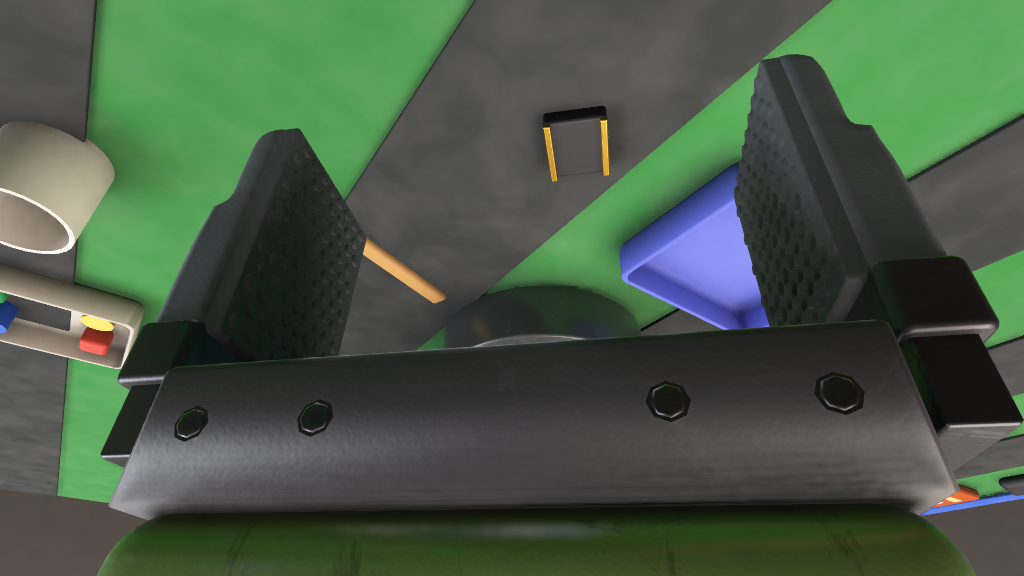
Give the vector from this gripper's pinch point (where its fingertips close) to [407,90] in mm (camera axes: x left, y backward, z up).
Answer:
(59, -165, 76)

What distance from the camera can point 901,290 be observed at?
70mm

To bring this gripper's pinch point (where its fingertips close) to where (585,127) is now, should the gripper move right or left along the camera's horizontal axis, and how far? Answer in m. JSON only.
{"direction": "right", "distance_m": 0.036}

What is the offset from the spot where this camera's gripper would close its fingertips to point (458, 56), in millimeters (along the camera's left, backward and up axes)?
(30, -144, 85)

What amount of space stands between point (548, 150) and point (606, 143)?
0.104ft

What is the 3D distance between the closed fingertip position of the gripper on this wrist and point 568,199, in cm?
22.8

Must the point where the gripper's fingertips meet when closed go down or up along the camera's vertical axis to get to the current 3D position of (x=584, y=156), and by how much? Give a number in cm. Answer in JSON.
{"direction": "up", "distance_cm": 4.5}

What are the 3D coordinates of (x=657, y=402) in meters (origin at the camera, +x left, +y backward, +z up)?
(-0.016, -0.062, -0.013)

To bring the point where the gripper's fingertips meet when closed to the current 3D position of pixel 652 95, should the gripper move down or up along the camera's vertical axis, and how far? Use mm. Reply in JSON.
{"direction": "up", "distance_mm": 72}

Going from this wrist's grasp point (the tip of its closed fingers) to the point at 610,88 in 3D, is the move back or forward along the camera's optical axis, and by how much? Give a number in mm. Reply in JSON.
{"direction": "forward", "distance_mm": 157}

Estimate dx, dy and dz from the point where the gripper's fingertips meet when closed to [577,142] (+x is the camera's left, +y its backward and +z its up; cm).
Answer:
(-3.2, -17.5, 5.1)

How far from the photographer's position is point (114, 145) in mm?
329

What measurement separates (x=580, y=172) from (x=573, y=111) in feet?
0.125

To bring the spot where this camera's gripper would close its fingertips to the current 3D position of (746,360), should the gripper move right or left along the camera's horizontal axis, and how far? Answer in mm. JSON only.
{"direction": "right", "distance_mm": 23}

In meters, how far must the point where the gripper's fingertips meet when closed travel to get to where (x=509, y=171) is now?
0.210

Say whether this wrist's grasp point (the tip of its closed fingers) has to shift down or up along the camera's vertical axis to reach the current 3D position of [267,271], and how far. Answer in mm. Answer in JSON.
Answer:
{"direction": "down", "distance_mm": 26}

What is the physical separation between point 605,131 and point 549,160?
35mm

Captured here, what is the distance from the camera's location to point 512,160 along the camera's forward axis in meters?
0.327

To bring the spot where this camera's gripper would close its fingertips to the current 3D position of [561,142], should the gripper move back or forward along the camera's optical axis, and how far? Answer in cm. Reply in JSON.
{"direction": "forward", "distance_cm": 17.5}

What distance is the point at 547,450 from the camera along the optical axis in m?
0.062
